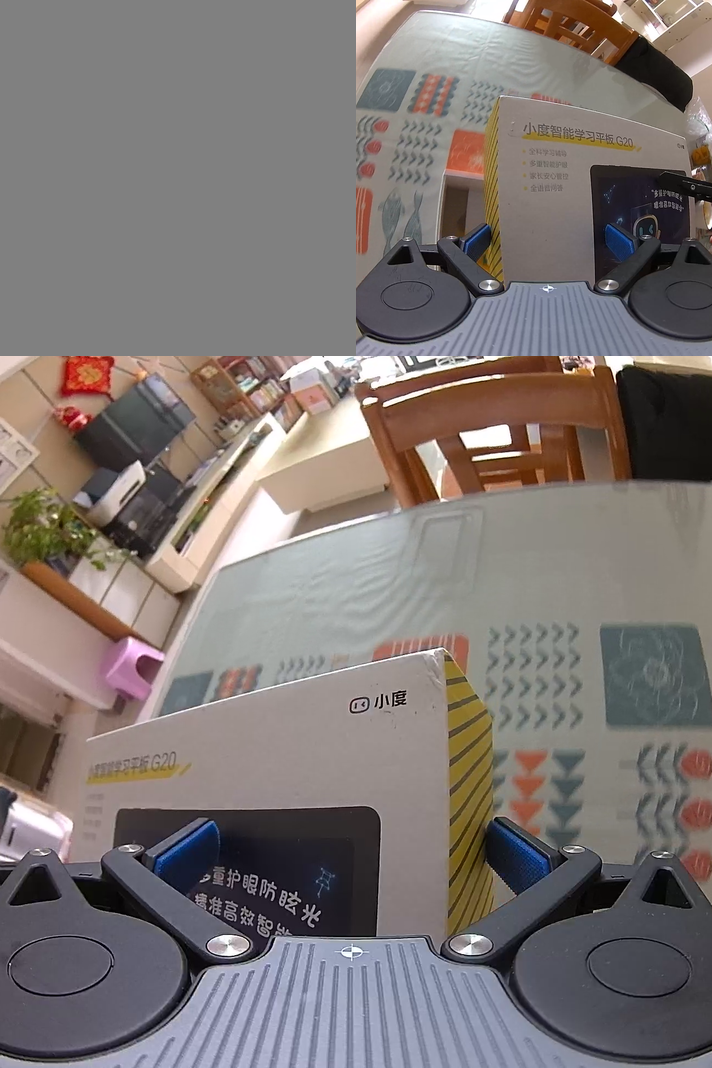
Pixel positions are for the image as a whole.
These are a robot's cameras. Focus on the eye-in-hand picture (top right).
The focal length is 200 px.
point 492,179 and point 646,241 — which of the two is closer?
point 646,241

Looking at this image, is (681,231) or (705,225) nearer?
(681,231)

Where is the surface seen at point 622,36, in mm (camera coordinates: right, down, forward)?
(306, -509, 545)

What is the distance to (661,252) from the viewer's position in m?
0.080

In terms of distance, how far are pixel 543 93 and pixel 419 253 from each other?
399 mm

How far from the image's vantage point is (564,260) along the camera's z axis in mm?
125

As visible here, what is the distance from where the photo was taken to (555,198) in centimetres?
13.2

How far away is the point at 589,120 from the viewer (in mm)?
152

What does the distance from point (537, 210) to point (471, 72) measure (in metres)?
0.346

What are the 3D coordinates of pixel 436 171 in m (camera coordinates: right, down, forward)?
(-0.149, -0.009, 0.287)

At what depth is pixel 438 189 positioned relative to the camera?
0.281 meters

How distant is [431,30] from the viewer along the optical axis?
339 millimetres

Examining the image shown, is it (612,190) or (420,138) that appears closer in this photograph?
(612,190)

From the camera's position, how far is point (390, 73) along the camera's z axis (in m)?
0.283

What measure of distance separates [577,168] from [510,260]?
76mm

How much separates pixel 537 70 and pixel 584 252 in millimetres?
415

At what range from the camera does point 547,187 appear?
0.131m
